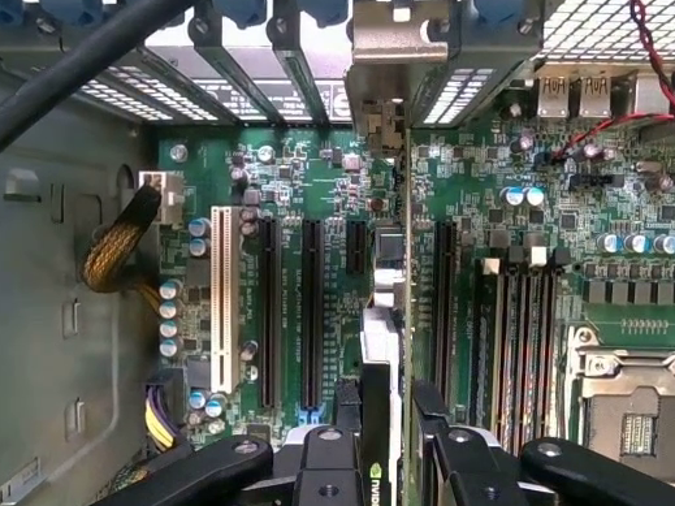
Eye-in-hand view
Give me the range from the camera to point (276, 190). 240 millimeters.
I'm trying to figure out if point (609, 504) or point (605, 141) is closer to the camera. Which? Point (609, 504).
which one closer to camera, point (34, 355) or point (559, 268)? Point (34, 355).
Need depth of the green motherboard seen at (475, 199) from the camera. 236 millimeters.
Compute the depth of point (260, 319) in camera coordinates. 242 millimeters.
